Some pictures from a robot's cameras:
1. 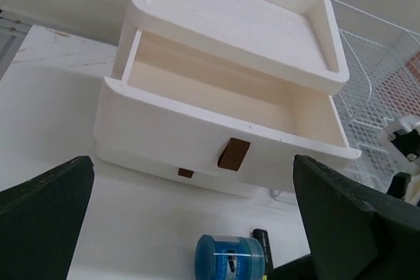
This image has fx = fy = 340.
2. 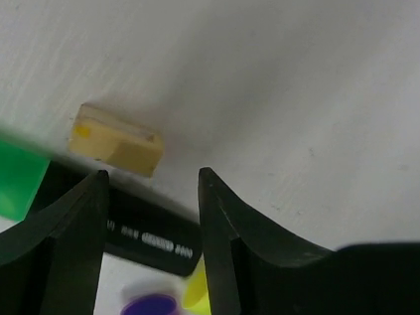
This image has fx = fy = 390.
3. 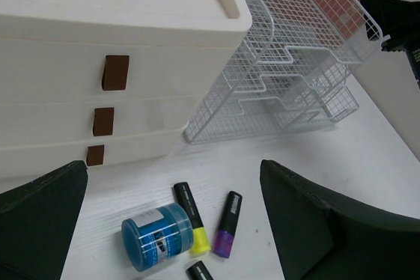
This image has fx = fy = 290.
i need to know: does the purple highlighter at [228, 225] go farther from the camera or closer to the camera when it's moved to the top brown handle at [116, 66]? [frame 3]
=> closer
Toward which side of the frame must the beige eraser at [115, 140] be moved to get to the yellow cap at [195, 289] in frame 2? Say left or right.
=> right
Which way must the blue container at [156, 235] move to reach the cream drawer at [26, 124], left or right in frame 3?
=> left
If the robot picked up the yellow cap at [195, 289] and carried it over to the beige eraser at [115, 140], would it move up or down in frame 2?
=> up
